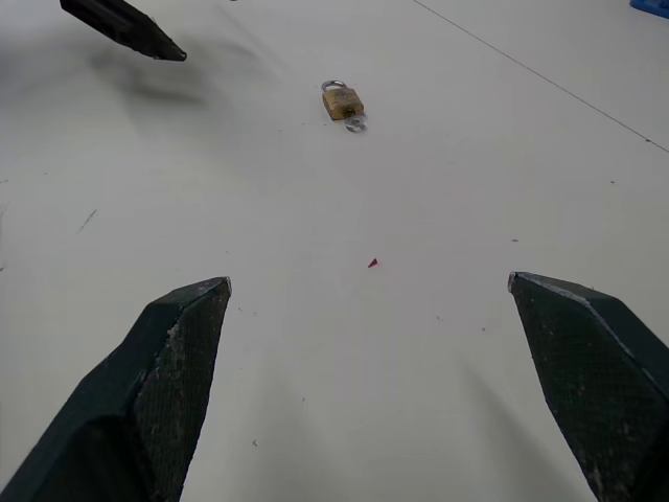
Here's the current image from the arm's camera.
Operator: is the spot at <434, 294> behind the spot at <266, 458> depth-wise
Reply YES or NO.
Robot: YES
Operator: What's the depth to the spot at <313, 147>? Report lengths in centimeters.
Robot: ~25.5 cm
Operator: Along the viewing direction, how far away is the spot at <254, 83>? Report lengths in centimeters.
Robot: ~30.0 cm
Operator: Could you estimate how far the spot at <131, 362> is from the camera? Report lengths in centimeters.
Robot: ~6.3 cm
